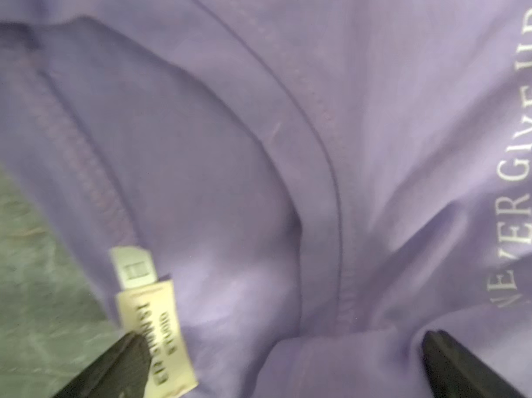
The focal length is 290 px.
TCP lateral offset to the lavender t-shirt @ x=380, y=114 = Right 3.2 centimeters
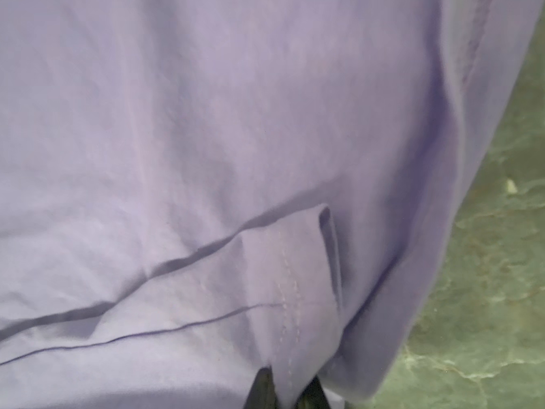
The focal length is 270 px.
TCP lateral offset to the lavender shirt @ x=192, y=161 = Left 3.5 centimeters
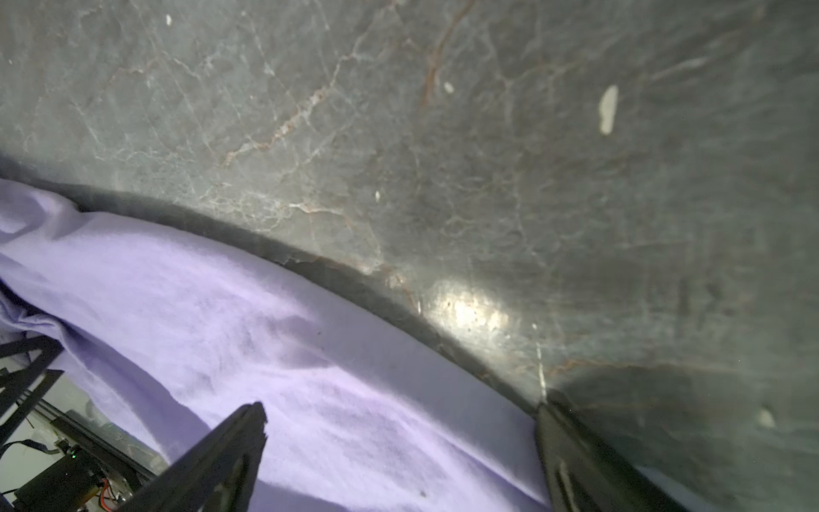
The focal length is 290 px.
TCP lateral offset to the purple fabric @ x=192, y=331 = Left 11.4 centimeters
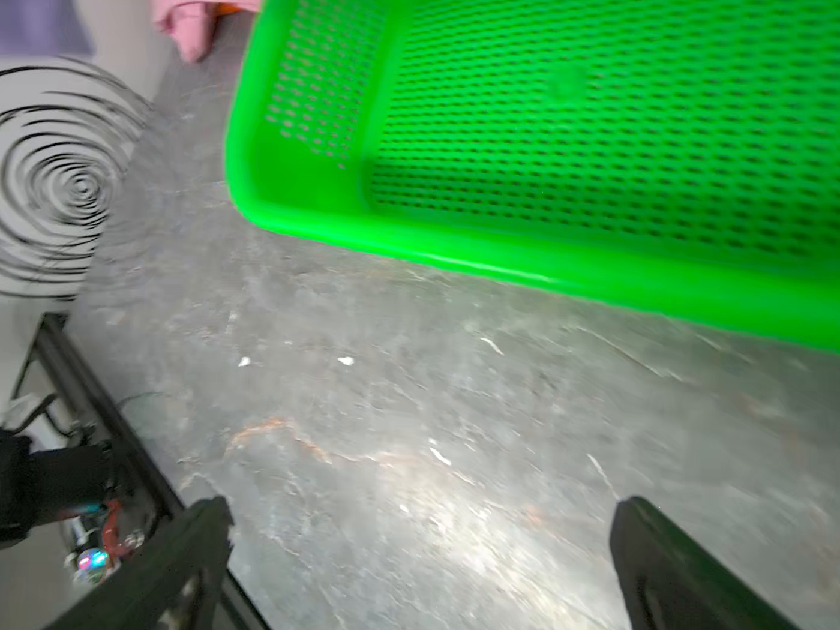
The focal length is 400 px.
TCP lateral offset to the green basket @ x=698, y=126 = Right 14.6 centimeters
